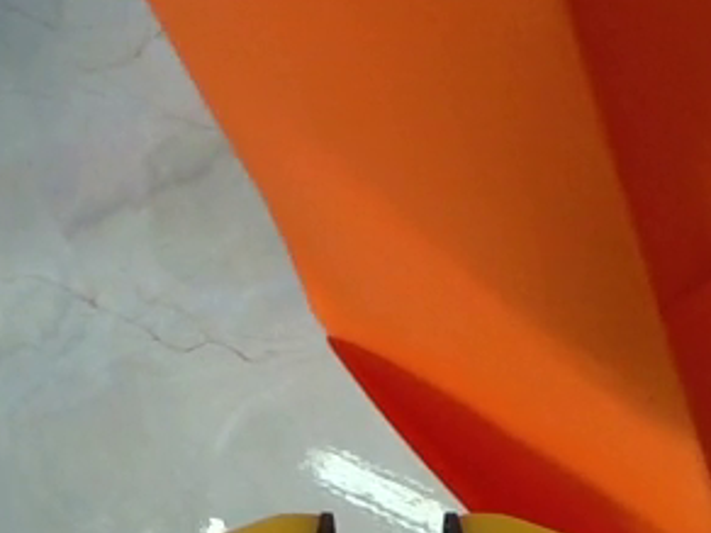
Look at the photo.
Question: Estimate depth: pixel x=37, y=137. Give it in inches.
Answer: Around 8.9 inches.

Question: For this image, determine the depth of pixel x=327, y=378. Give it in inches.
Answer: It's 7.7 inches away.

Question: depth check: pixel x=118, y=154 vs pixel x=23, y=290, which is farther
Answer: pixel x=23, y=290

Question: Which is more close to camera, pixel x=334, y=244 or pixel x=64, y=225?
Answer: Pixel x=334, y=244 is nearer.

